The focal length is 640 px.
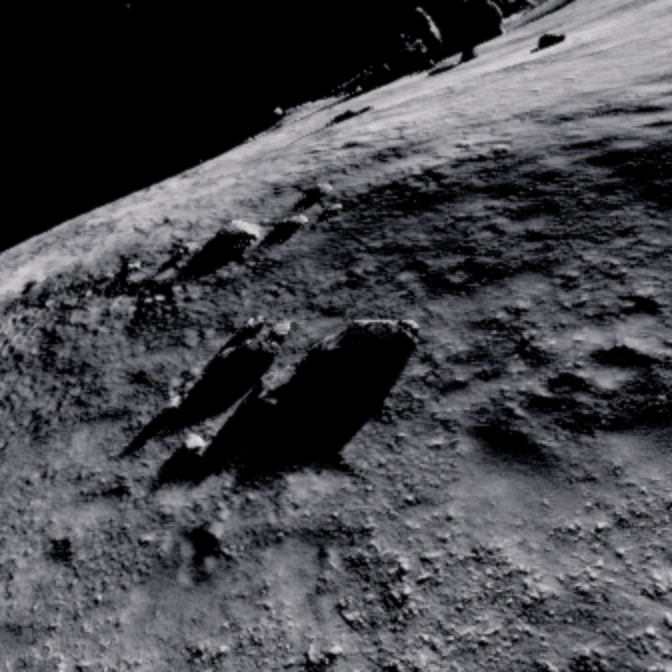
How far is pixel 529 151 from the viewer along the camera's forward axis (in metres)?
15.2

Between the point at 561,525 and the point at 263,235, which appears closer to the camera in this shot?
the point at 561,525

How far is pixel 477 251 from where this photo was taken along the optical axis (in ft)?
40.1

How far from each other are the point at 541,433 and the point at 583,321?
7.15 ft

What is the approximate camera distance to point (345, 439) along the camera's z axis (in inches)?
370

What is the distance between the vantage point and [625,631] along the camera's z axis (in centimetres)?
565

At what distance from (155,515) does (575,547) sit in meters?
5.89

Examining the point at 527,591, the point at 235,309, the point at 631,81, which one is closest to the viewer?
the point at 527,591

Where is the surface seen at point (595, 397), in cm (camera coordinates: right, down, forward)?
(321, 71, 787)

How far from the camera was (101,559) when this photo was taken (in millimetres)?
9463

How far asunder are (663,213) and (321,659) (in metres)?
8.64

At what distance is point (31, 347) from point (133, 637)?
11.0m

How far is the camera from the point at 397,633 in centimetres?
668

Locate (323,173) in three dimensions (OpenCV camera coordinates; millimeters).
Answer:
(-393, -5451, 20613)

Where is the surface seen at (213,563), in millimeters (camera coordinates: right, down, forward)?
(-1477, 2713, 8526)

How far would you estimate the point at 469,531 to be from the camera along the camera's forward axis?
23.7ft

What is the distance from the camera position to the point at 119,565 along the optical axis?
9.21m

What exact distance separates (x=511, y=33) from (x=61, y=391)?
246 ft

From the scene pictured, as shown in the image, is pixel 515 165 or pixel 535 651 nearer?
pixel 535 651

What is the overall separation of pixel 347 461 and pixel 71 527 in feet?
14.4

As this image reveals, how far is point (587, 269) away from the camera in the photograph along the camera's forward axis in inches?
399

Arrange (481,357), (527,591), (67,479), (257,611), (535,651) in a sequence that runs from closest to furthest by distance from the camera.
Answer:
(535,651) → (527,591) → (257,611) → (481,357) → (67,479)
